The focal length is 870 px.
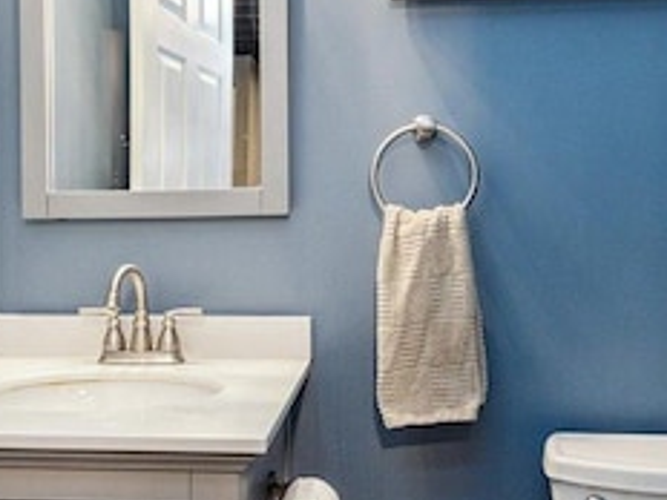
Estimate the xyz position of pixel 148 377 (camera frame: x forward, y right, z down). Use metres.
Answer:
(1.45, -0.31, 0.21)

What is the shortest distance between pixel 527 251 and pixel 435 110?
292mm

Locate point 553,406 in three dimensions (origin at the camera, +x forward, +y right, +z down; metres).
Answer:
(1.52, 0.38, 0.27)

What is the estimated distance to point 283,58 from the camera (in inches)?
60.1

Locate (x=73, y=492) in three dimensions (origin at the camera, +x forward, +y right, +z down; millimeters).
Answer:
(1023, -306, 283)

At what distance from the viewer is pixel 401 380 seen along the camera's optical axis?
1446mm

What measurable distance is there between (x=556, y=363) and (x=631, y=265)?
210mm

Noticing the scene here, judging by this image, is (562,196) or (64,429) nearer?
(64,429)

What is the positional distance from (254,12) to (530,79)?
0.50 metres

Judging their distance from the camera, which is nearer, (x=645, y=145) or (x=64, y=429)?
(x=64, y=429)

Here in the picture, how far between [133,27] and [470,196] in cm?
68

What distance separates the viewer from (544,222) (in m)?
1.52

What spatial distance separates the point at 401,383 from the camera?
1446 millimetres

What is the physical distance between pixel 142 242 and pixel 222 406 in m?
0.51

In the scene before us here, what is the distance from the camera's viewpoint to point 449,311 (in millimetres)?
1440

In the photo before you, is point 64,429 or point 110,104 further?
point 110,104

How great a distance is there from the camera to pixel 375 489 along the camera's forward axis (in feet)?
5.09

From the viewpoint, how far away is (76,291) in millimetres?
1587

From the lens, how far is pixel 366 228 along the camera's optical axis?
1.54m

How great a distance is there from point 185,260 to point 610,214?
75 centimetres

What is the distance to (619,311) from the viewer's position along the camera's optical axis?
151 cm
